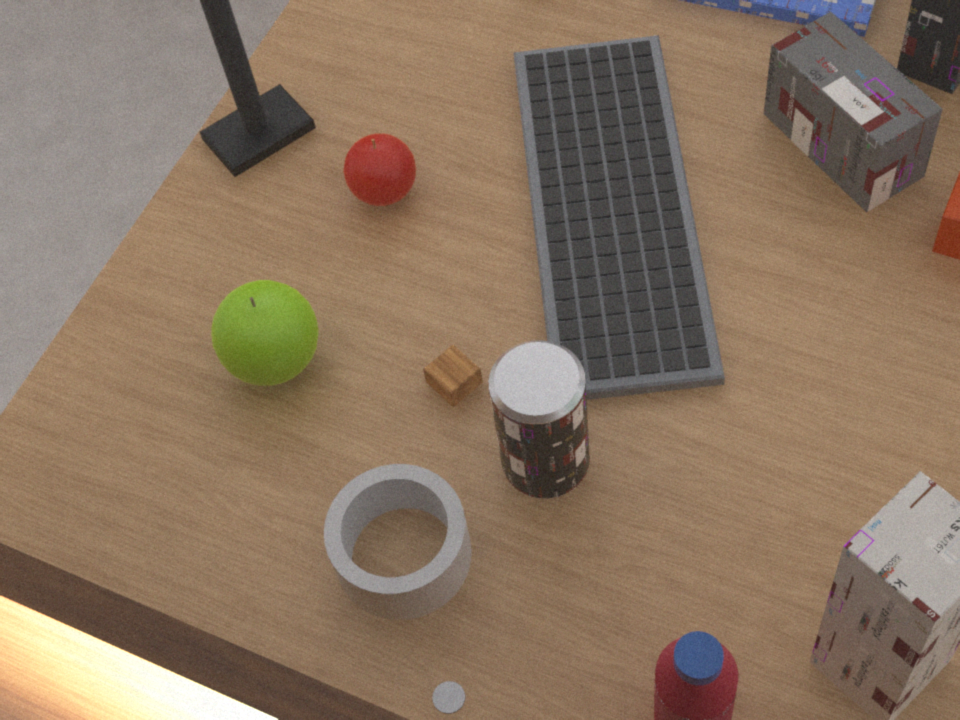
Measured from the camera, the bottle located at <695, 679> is thirty-four inches away.
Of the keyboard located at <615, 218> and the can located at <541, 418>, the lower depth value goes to the can.
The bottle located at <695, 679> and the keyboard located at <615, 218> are seventeen inches apart.
